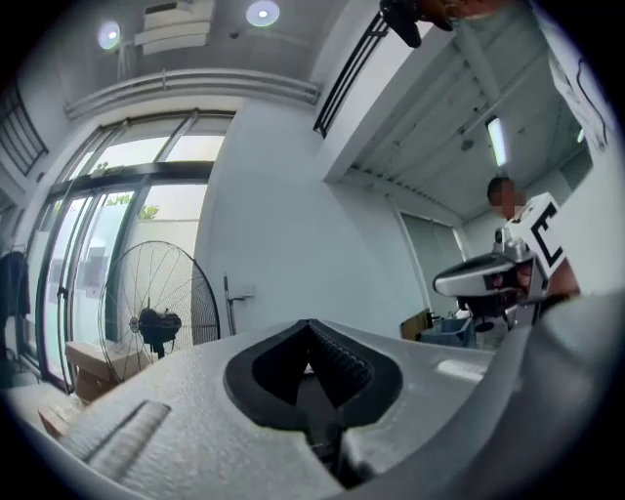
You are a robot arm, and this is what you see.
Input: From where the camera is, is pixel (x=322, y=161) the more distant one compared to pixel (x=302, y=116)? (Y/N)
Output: N
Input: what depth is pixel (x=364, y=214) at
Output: Approx. 1.66 m
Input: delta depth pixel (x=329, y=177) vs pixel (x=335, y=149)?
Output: Approx. 0.22 m
